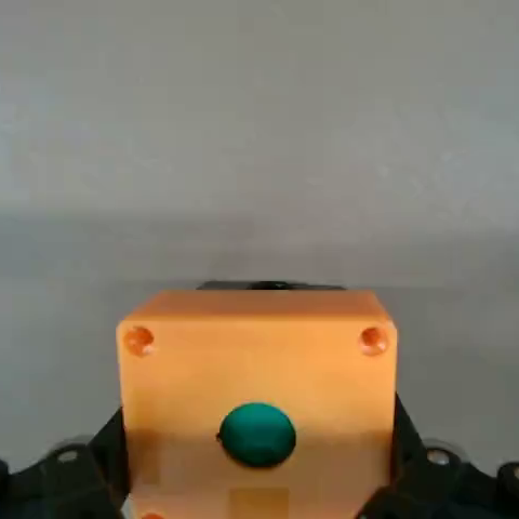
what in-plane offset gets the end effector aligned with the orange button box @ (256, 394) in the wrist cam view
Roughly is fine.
0 cm to the left, 2 cm up
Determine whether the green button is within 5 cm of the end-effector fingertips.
Yep
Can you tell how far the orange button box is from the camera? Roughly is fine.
12 cm
